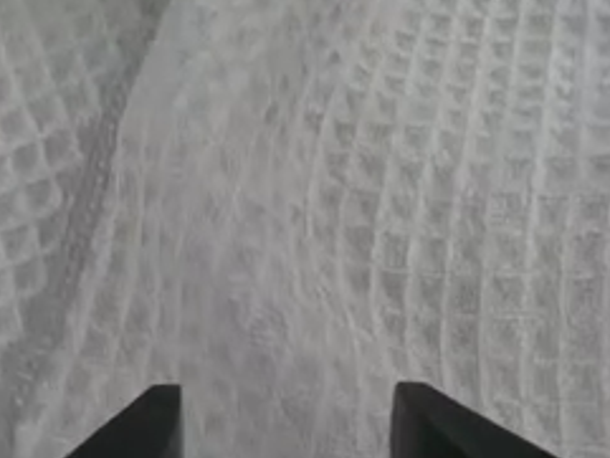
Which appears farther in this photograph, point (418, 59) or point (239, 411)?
point (418, 59)

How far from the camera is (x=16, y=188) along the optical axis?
14.8 cm

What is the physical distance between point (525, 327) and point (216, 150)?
0.198 feet

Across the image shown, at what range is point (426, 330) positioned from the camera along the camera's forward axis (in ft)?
0.467

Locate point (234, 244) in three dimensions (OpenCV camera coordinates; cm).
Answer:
(-1.2, 0.3, 13.9)

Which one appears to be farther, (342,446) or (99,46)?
(99,46)

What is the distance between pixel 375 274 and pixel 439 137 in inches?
1.21

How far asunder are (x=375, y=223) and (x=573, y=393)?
4.4cm

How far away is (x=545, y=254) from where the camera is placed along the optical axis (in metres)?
0.145

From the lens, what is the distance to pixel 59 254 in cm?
14.5

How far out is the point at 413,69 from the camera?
166 mm

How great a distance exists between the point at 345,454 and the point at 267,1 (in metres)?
0.079

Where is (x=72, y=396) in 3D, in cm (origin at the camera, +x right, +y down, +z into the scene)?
(-3.9, 2.8, 13.3)

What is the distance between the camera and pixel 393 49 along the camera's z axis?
16.7cm

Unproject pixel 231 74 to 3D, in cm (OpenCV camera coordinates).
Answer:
(-1.3, -2.7, 14.4)

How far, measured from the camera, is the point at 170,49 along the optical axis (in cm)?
14.3

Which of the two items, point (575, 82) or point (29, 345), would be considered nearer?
point (29, 345)

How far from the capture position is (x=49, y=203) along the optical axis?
14.9cm

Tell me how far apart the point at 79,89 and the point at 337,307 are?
0.211ft

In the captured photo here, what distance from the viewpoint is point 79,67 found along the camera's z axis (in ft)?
0.512

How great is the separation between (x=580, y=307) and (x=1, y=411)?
9.9cm
